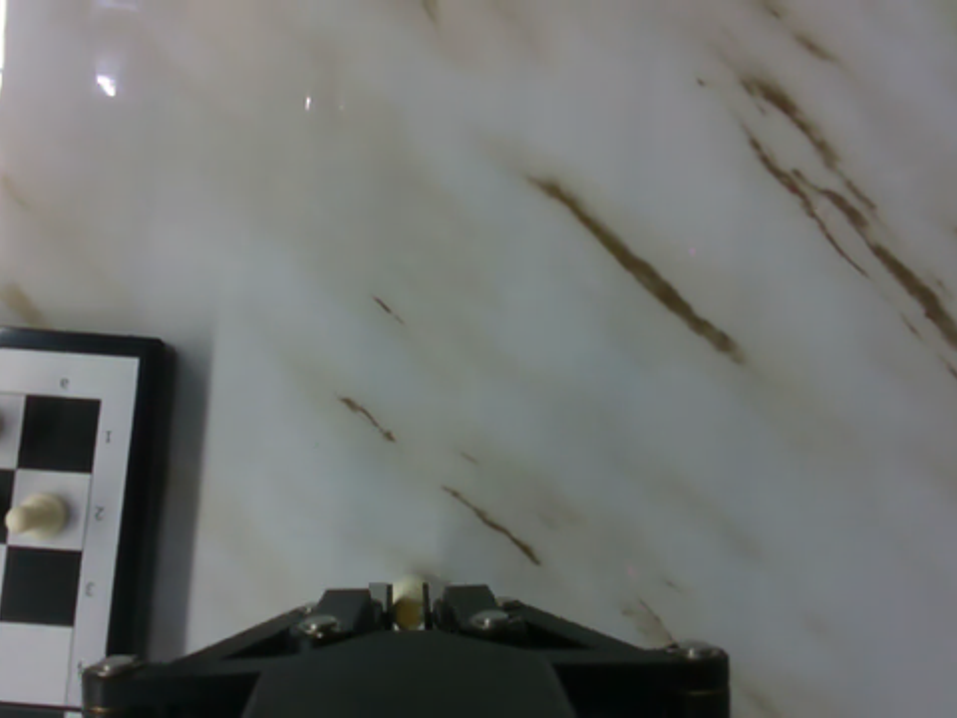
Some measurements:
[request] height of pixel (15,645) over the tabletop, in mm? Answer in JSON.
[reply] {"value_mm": 15}
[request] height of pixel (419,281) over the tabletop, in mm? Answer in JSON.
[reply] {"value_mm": 0}
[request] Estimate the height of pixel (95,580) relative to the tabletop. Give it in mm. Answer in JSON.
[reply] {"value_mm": 16}
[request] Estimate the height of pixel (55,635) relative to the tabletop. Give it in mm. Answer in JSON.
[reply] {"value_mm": 16}
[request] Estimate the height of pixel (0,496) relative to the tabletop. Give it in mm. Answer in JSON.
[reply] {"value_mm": 16}
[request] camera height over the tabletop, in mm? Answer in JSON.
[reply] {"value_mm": 290}
